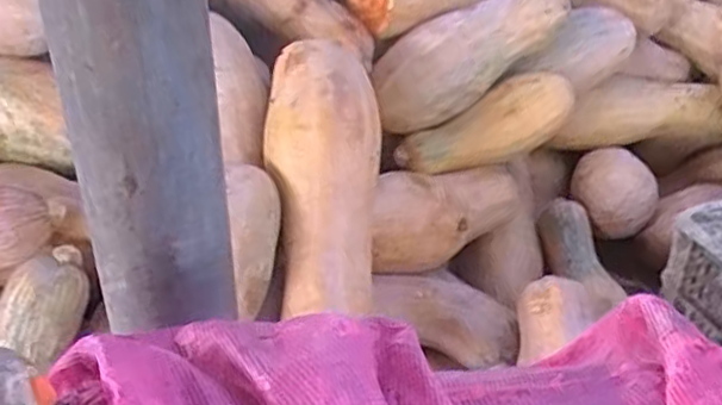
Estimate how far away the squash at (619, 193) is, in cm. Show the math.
Opposite edges: (614, 146), (614, 239)
Physical size ≈ 14.2 cm
Apparent size = 239 - 146 = 93 px
Focal length ≈ 760 px
Depth = focal length · physical size / apparent size = 760 · 14.2 / 93 = 116.0 cm
